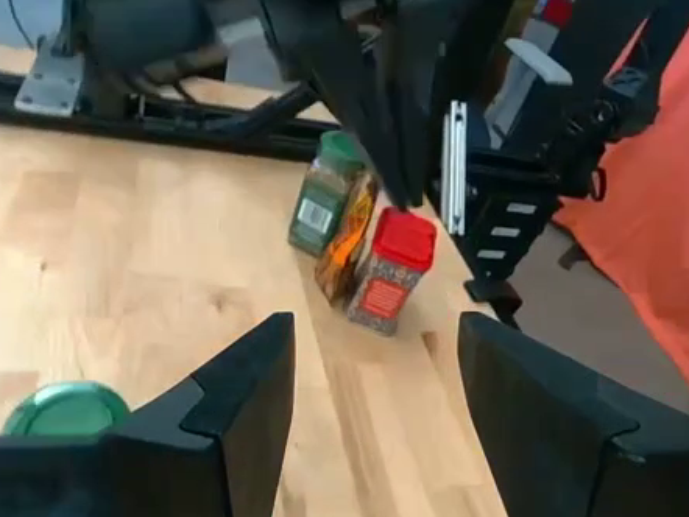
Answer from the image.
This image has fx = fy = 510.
<question>With scissors working down from the picture's top, which of the green-lidded jar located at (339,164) or the brown packet located at (339,259) do they reach first? Return JSON.</question>
<answer>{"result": "the green-lidded jar"}</answer>
<question>If each object's y is its pixel distance from the top edge of the image, which is farther from zero, the green-lidded jar or the brown packet located at (339,259)? Return JSON.</question>
<answer>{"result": "the brown packet"}</answer>
